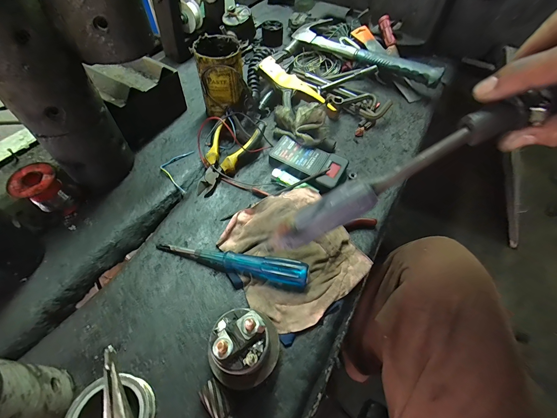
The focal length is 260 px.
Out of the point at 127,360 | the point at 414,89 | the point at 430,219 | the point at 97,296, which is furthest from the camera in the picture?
the point at 430,219

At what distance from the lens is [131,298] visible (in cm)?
30.2

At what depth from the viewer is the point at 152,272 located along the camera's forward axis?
321 mm

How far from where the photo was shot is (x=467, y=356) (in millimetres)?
293

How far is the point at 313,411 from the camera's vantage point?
0.271m

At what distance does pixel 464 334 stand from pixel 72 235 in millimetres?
491

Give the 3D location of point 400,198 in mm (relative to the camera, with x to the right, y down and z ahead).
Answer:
(654, -56, 1382)

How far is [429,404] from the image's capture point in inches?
12.62

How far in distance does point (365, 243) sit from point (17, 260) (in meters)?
0.413

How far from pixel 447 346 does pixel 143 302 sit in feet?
1.157

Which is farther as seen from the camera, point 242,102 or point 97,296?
point 242,102

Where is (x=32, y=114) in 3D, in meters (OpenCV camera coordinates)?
(-0.265, -0.101, 0.277)

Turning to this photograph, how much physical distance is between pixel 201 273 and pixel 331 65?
0.528 m

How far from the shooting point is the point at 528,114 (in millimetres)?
157

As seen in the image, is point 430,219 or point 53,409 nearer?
point 53,409

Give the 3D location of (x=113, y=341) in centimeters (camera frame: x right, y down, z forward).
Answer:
(-17.8, 14.2, 27.7)

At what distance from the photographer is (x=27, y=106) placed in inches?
10.57

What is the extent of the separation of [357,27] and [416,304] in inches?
24.97

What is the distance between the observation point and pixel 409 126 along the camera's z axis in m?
0.491

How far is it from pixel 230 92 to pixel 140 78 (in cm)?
14.0

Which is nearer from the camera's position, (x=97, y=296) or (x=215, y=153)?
(x=97, y=296)

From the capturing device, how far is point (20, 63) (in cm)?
23.9

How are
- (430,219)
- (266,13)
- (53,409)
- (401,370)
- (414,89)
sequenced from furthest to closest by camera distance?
(430,219) → (266,13) → (414,89) → (401,370) → (53,409)
